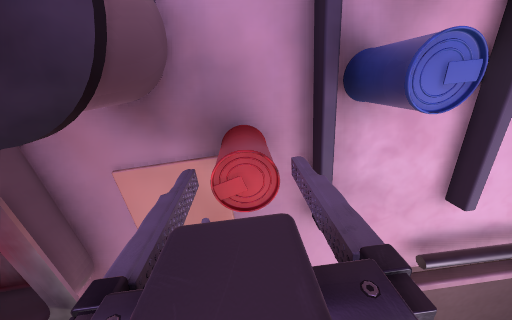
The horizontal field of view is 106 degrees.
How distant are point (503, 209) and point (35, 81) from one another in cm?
53.4

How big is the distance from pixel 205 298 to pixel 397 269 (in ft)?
0.215

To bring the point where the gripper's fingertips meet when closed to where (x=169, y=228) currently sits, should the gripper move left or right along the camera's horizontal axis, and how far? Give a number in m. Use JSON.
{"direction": "left", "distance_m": 0.036}

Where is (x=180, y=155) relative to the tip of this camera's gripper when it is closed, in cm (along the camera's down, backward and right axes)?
(-1.5, -6.4, -7.9)

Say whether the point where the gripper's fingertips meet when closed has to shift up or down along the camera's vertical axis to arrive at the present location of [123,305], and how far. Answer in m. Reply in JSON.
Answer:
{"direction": "down", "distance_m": 0.030}

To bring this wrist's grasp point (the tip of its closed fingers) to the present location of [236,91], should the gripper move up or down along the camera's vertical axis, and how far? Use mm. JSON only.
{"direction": "up", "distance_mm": 83}

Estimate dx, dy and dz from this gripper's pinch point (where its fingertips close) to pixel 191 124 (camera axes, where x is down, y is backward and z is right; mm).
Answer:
(-50, -51, -62)

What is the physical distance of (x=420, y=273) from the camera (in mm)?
335

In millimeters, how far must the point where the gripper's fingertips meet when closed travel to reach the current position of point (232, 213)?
114

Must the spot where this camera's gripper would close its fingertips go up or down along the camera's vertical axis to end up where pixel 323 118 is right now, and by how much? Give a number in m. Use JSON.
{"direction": "up", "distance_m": 0.052}

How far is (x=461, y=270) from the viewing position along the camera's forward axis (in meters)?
0.333

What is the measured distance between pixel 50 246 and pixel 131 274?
0.248 meters

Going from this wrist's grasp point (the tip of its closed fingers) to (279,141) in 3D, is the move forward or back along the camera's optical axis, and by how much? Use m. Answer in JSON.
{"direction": "forward", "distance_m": 0.066}

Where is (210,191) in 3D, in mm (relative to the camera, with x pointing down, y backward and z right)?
(40, -246, -57)

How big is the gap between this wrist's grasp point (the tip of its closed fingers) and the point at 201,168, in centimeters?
8.5

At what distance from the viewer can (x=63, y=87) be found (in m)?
0.088

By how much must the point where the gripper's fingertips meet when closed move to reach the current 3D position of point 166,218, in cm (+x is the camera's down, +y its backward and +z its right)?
(2.1, 6.3, -3.8)

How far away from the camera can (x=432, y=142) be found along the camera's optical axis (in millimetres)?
249

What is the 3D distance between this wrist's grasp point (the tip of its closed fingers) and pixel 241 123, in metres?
0.075

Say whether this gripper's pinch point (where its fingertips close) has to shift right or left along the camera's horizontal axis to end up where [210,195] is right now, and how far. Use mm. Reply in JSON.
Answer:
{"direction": "left", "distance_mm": 48}
